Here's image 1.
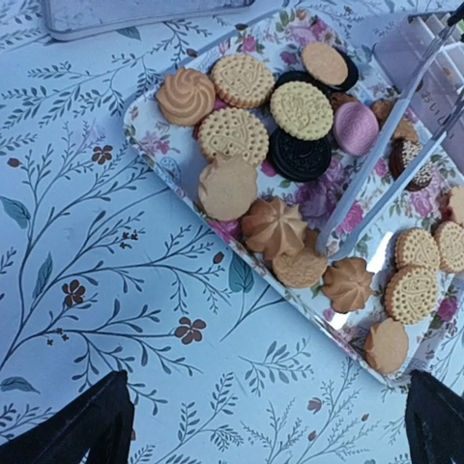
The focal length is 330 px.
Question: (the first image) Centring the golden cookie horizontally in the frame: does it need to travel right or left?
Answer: left

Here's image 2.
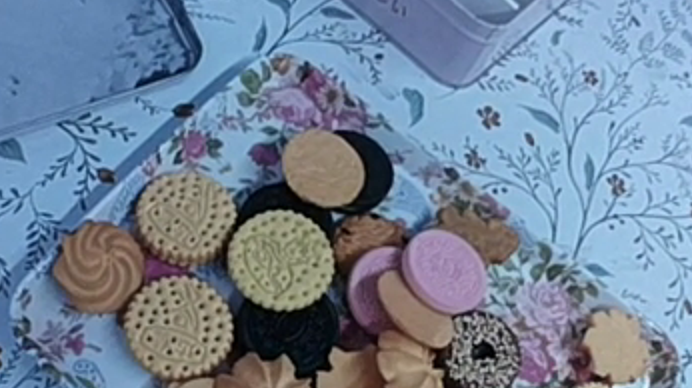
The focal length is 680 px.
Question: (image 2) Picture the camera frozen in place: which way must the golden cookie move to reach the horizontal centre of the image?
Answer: right

